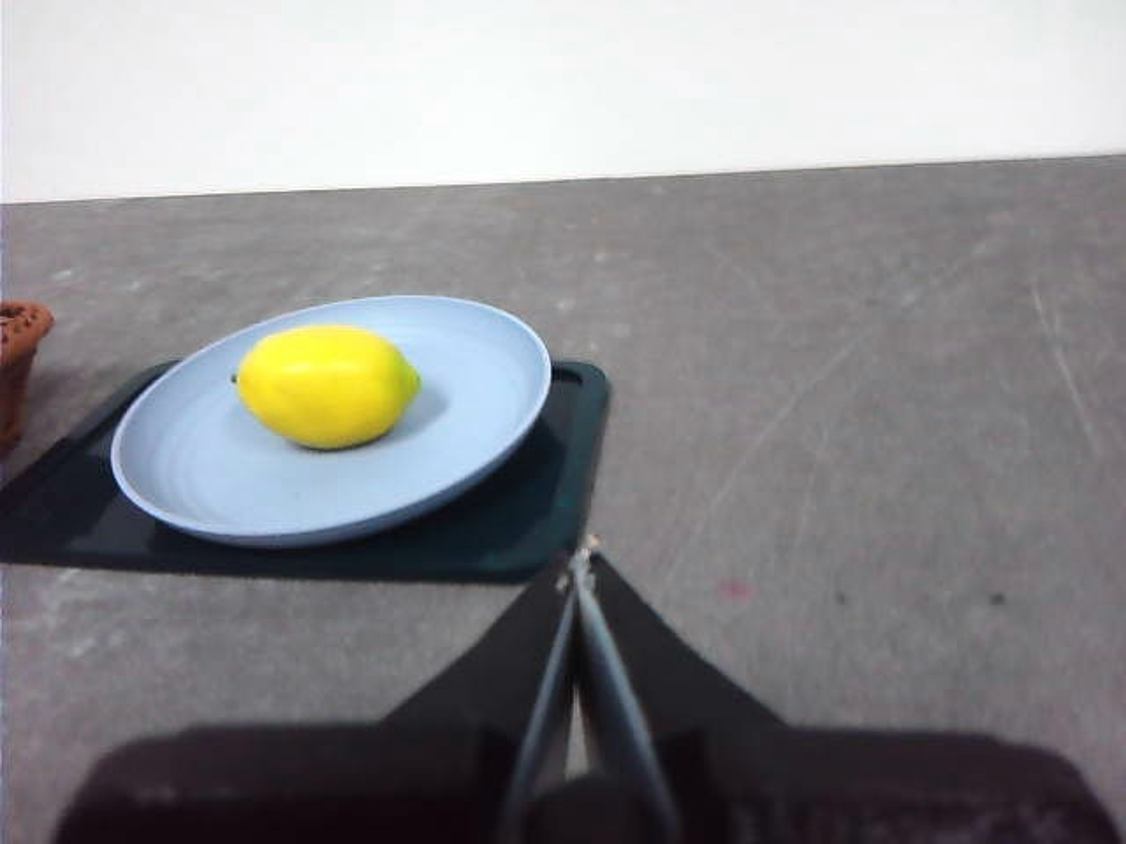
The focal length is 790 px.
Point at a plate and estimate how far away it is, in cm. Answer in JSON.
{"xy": [477, 424], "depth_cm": 37.5}
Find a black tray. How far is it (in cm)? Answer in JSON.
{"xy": [512, 510], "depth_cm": 32.8}
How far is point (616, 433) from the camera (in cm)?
37.8
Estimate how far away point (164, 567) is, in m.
0.32
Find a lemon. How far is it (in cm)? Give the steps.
Pixel: (329, 385)
Opposite edges: (236, 386), (417, 386)
Size in the image = 417 - 236 = 181 px
Actual size ≈ 7.8 cm
Depth = focal length × actual size / size in the image = 790 × 7.8 / 181 = 34.0 cm
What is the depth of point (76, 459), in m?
0.39
